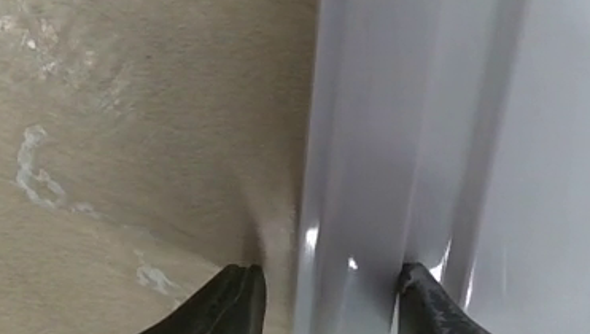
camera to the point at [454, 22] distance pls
Looks like 0.128 m.

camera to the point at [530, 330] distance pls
Looks like 0.164 m.

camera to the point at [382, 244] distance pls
Looks like 0.152 m.

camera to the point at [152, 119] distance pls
Looks like 0.139 m.

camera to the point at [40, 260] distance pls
Looks like 0.154 m.

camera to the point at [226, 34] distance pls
Looks like 0.130 m.

